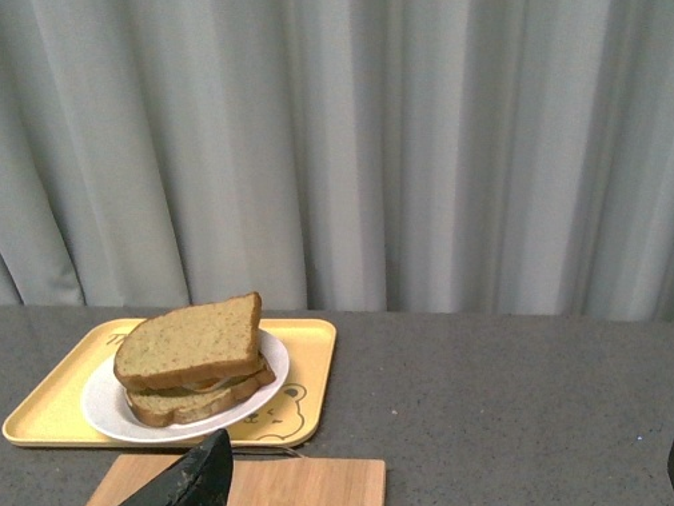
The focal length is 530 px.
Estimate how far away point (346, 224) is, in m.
0.673
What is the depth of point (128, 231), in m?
0.664
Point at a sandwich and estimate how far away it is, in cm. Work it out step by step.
Position in the image: (188, 363)
Edge pixels: (118, 379), (257, 349)
Apparent span = √((257 − 118)² + (379 − 349)²) = 142 px
Physical span ≈ 13.4 cm
Depth = focal length × physical span / apparent span = 530 × 13.4 / 142 = 50.0 cm
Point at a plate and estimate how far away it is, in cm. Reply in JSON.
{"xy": [106, 410], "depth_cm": 50.5}
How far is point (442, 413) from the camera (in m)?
0.539
